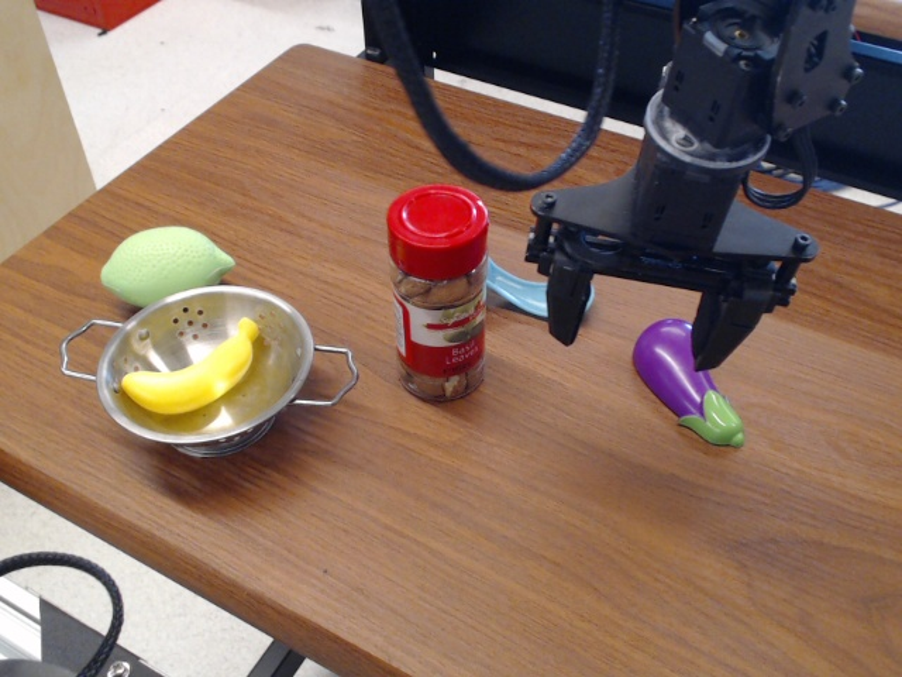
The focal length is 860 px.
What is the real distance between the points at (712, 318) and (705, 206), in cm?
6.5
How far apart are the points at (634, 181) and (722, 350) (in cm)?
7.6
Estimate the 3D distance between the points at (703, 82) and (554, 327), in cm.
12.2
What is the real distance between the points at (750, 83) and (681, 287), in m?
0.10
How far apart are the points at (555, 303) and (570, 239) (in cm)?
2.9
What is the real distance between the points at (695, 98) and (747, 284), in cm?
8.3
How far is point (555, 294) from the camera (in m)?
0.33
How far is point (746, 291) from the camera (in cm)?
31.1
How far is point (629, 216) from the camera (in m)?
0.31
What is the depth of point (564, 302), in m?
0.33
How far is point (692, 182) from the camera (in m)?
0.28
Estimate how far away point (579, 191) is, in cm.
31.6
